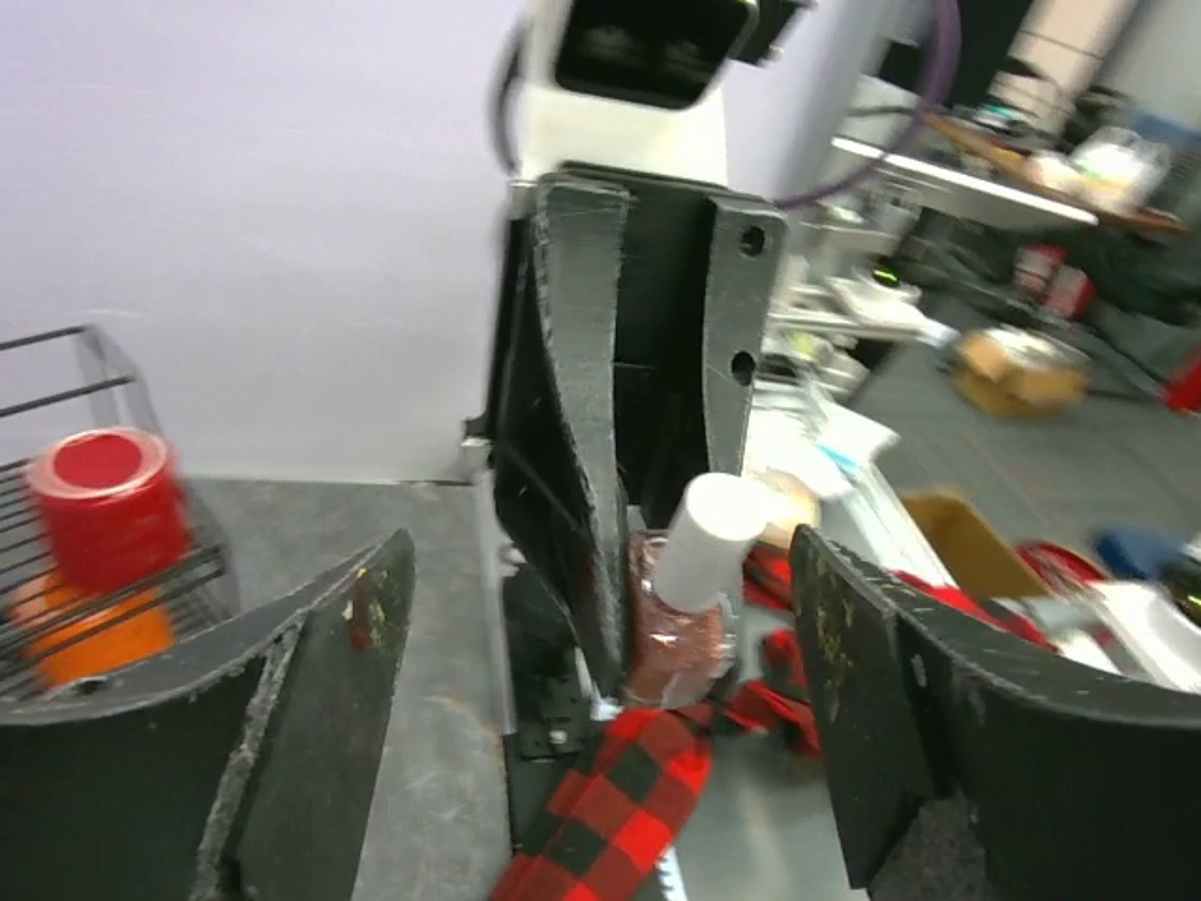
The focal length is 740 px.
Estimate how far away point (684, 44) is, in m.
0.171
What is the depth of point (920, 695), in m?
0.084
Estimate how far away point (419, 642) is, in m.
0.697
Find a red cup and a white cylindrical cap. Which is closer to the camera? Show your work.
Red cup: pixel (106, 492), depth ≈ 46.7 cm
White cylindrical cap: pixel (719, 520), depth ≈ 13.7 cm
Depths: 13.7 < 46.7
Answer: white cylindrical cap
